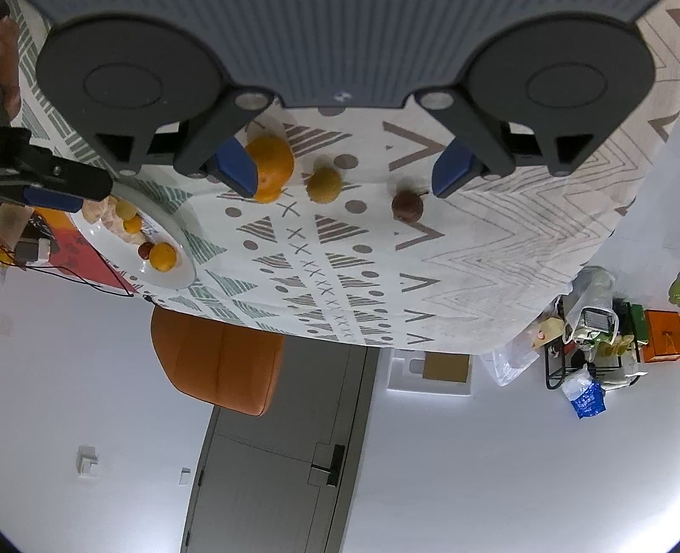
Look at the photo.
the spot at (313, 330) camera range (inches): 20.3
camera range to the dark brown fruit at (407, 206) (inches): 9.0
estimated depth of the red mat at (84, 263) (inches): 21.5
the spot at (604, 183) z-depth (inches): 6.7
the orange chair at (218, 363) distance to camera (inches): 32.7
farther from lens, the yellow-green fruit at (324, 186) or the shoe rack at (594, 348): shoe rack
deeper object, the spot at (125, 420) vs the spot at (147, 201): spot at (125, 420)
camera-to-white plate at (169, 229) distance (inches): 11.2
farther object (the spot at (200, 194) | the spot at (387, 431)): spot at (387, 431)
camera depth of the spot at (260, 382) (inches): 28.6
